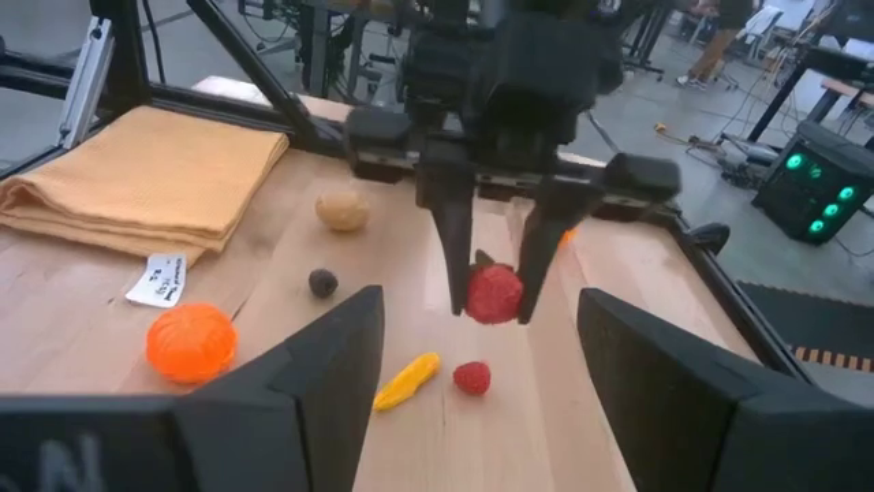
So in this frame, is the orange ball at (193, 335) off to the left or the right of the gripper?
left
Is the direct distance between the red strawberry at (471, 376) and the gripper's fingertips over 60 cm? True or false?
false
